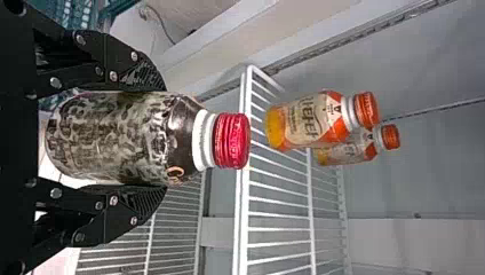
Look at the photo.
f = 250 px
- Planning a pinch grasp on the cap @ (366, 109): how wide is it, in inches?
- Approximately 0.8 inches.
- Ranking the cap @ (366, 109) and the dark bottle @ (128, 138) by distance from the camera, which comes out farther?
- The cap is further away.
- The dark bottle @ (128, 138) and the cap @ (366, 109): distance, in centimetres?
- 23.3 centimetres
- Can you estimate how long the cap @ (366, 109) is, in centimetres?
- Roughly 3.9 centimetres.
